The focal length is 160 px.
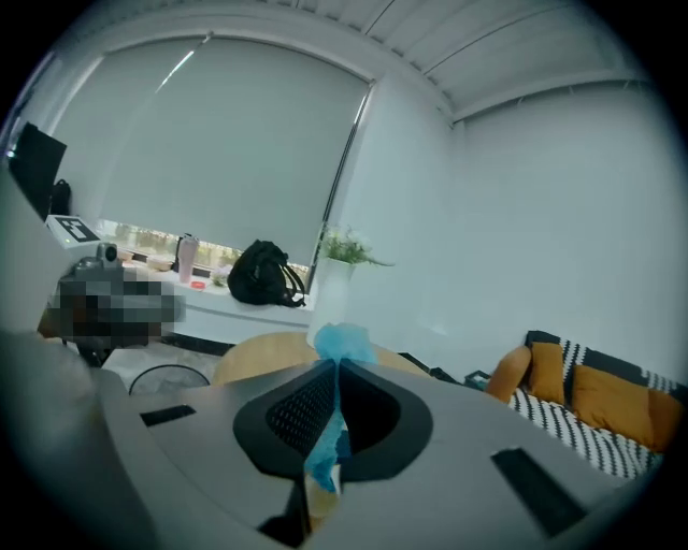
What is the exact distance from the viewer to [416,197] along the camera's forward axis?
1128 millimetres

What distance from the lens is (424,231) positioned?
1.205 m

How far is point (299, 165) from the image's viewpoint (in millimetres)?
987

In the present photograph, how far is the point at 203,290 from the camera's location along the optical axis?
27.56 inches

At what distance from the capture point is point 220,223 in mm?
862

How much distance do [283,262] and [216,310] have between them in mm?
453

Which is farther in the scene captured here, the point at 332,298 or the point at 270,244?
the point at 270,244

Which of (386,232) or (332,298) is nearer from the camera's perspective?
(332,298)

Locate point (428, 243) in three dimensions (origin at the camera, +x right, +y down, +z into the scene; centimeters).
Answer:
(73.3, -30.4, 124.4)

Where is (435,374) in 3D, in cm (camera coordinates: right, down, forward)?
(80.1, 79.8, 114.0)

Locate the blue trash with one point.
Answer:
(343,342)

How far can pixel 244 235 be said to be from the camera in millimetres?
943

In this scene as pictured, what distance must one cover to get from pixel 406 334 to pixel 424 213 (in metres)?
1.040

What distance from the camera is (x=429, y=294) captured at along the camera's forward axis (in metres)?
1.349

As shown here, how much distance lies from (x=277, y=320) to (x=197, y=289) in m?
0.470

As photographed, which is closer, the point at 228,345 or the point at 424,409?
the point at 424,409

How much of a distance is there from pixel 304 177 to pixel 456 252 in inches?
53.53

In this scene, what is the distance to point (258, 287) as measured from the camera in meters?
0.741
